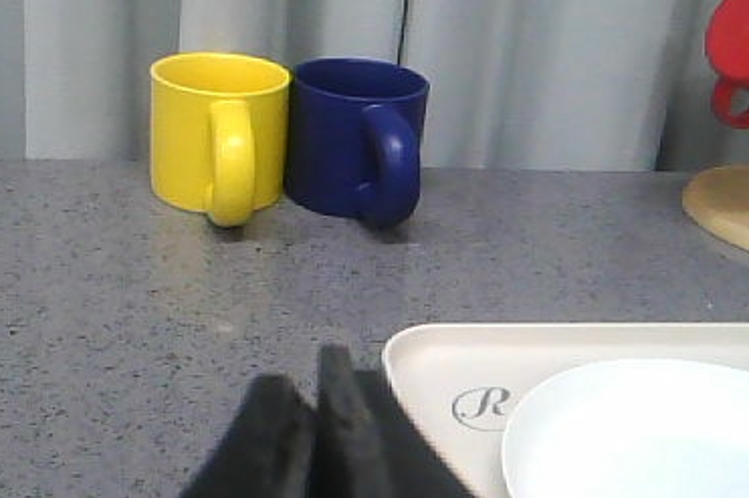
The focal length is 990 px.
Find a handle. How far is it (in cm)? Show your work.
Position in the image: (388, 198)
Opposite edges: (388, 107), (388, 226)
Size in pixels = 226 - 107 = 119 px
Physical size ≈ 7.1 cm
Depth = focal length × physical size / size in pixels = 990 × 7.1 / 119 = 59.1 cm
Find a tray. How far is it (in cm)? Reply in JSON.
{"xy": [457, 378], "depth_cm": 46.9}
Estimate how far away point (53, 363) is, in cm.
45.9
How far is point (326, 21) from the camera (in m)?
0.678
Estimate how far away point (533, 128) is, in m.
0.724
